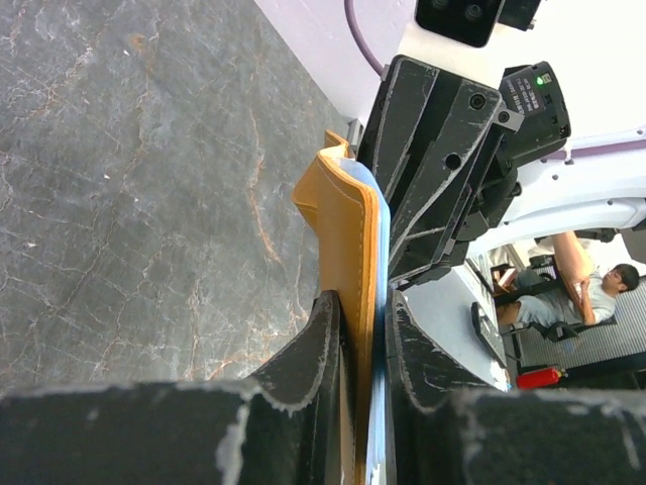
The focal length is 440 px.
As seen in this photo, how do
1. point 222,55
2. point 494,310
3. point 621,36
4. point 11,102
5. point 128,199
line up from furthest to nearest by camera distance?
point 494,310
point 621,36
point 222,55
point 128,199
point 11,102

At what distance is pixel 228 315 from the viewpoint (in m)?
0.355

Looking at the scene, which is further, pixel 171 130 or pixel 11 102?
pixel 171 130

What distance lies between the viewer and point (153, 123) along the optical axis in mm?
366

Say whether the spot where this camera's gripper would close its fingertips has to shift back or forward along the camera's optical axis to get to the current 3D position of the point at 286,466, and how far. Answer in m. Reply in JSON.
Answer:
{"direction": "back", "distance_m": 0.101}

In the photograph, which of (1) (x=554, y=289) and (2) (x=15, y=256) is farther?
(1) (x=554, y=289)

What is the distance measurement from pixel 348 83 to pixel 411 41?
1.545 ft

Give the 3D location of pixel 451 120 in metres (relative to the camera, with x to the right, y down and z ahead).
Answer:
(0.064, -0.060, 0.210)

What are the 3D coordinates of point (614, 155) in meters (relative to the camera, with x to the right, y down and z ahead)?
(0.254, -0.076, 0.354)

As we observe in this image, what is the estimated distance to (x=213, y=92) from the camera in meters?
0.445

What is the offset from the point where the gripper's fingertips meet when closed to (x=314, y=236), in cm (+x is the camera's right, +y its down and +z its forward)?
(-2.3, -2.5, 34.8)

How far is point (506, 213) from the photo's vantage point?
372 millimetres

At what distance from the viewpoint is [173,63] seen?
1.350ft

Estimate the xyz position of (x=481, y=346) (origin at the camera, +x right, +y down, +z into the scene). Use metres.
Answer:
(0.314, 0.205, 0.831)

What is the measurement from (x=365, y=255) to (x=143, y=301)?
0.232m

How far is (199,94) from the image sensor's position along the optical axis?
42.6cm

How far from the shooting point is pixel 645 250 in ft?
3.192

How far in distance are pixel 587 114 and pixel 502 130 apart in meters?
0.578

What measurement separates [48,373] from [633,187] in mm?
454

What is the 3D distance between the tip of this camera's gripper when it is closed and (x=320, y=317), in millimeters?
40

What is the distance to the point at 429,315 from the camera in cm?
67.8

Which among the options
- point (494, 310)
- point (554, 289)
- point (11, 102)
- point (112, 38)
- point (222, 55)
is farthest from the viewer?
point (554, 289)

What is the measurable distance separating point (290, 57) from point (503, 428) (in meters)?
0.645

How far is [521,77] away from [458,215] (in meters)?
0.117

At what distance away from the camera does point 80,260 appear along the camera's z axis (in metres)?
0.278

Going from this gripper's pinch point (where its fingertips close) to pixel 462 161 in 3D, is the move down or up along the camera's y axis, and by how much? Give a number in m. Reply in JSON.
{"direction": "up", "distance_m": 0.059}

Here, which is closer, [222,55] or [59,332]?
[59,332]
